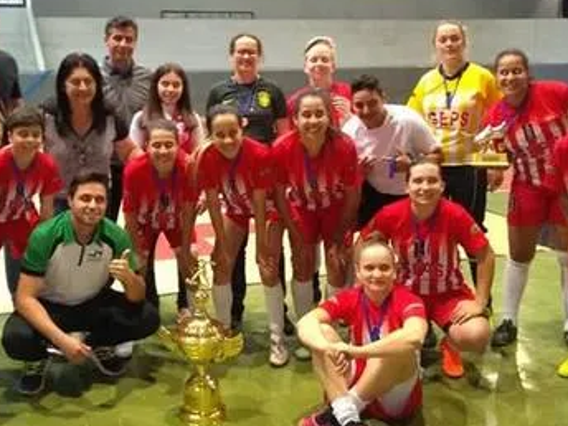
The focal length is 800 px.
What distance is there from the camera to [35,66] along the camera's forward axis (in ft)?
49.1

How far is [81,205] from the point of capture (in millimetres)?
3679

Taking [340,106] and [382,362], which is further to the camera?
[340,106]

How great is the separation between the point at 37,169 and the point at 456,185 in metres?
2.26

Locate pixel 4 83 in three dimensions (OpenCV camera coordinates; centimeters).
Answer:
(-153, -71, 435)

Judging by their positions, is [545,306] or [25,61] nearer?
[545,306]

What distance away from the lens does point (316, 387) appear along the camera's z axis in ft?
13.2

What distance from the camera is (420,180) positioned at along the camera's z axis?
376 centimetres

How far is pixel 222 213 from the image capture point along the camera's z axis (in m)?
4.32

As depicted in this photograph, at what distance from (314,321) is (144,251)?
137cm

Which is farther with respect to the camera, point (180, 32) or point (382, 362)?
point (180, 32)

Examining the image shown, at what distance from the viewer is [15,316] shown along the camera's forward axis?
3859 millimetres

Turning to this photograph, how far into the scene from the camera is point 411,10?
19790 millimetres

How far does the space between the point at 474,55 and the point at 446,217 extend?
16341 mm

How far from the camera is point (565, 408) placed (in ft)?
12.3

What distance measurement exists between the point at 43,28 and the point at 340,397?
46.0ft

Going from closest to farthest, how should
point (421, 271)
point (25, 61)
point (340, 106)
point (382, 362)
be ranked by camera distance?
point (382, 362)
point (421, 271)
point (340, 106)
point (25, 61)

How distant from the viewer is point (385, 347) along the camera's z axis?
3218 mm

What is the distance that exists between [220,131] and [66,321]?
1.20 m

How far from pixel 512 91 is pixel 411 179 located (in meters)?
0.89

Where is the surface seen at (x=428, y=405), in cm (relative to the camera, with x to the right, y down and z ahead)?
(68, 91, 382)

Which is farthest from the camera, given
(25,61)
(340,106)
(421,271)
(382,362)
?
(25,61)

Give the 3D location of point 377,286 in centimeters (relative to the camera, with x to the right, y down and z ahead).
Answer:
(39, 31, 339)
